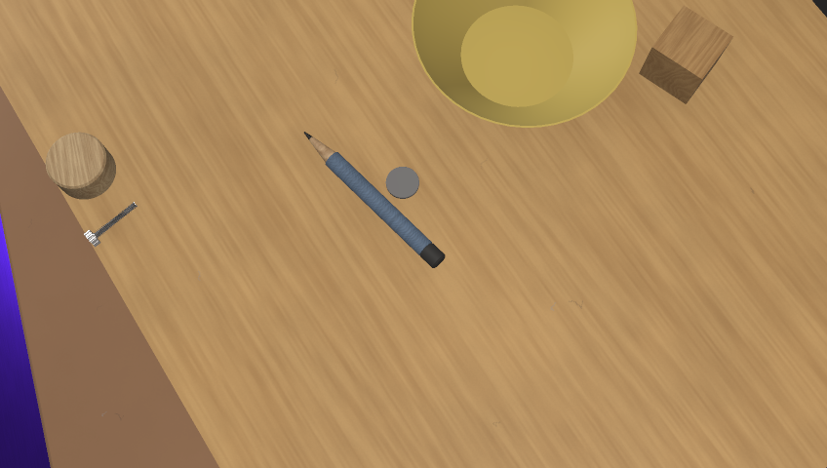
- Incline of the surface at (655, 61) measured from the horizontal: 90 degrees
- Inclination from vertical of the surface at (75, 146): 90 degrees
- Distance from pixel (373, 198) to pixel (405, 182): 1 inch
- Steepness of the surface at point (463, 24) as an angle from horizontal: 50 degrees
